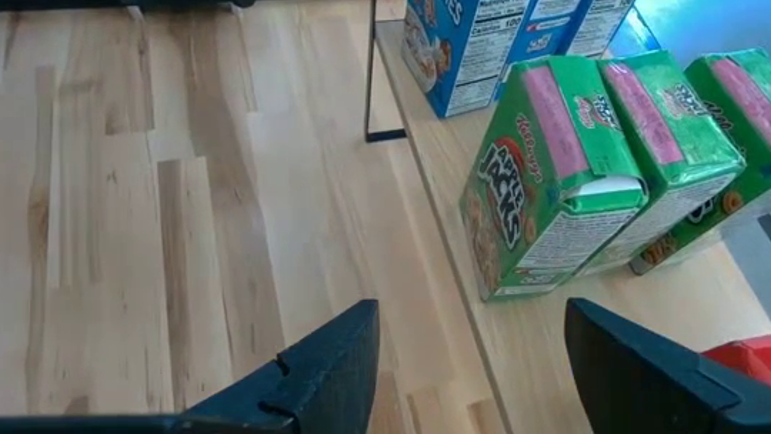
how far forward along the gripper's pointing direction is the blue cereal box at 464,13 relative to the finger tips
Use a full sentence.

The fingertips would come level with the blue cereal box at 464,13 after a forward move of 19.3cm.

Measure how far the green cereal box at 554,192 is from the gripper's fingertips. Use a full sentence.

Measured at the fingertips, my distance to the green cereal box at 554,192 is 8.7cm.

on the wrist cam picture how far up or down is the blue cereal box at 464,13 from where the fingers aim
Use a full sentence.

Viewed through the wrist-mounted camera, the blue cereal box at 464,13 is displaced vertically from the gripper's boresight by 8.2cm up.

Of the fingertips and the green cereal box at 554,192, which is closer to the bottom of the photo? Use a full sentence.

The fingertips are closer to the bottom edge than the green cereal box at 554,192.

